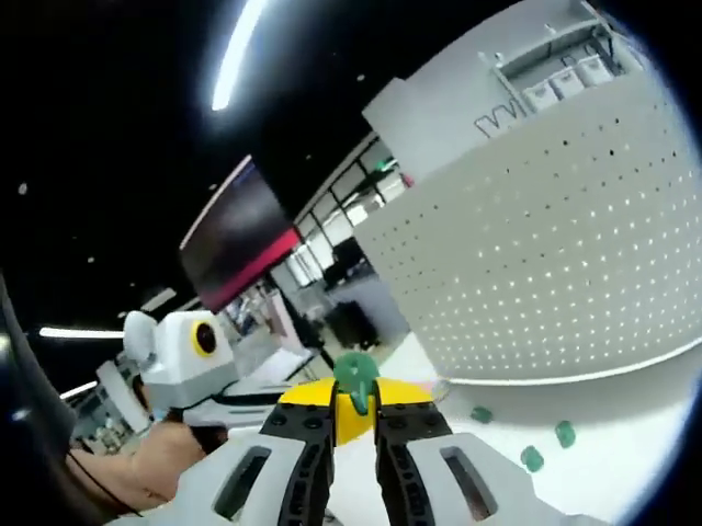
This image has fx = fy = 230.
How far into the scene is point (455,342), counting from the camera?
It's roughly 1.2 feet from the lens.
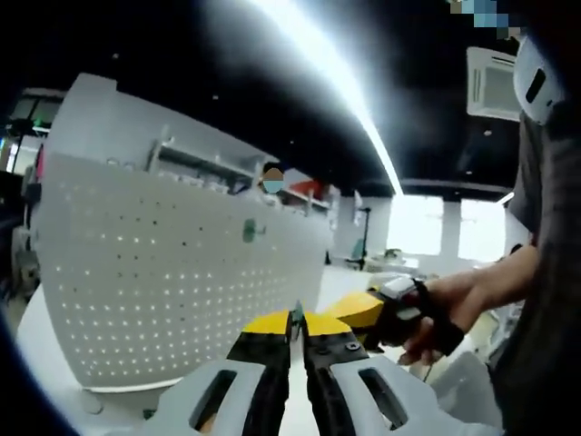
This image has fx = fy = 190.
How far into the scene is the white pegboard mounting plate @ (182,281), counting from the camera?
It's roughly 0.8 feet from the lens.
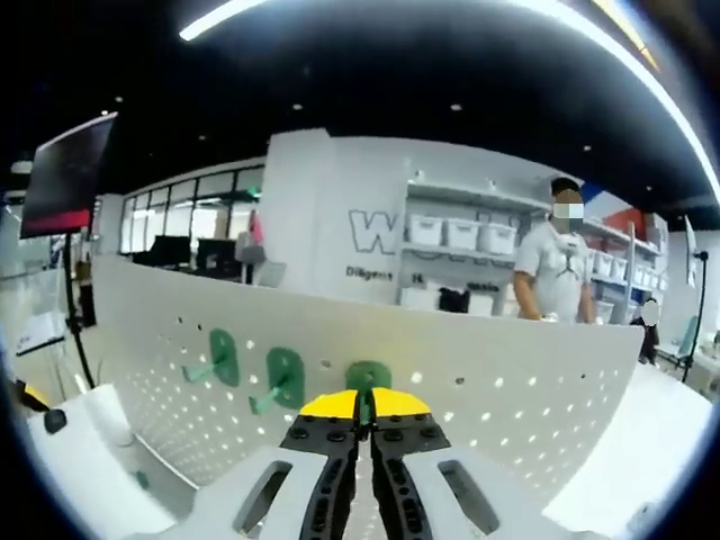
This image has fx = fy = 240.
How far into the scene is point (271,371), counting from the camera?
It's roughly 0.4 feet from the lens.
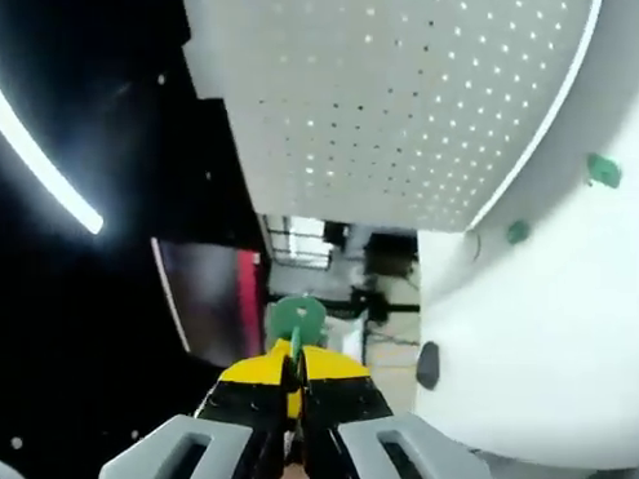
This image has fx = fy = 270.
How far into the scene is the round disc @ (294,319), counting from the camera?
It's roughly 0.5 feet from the lens.
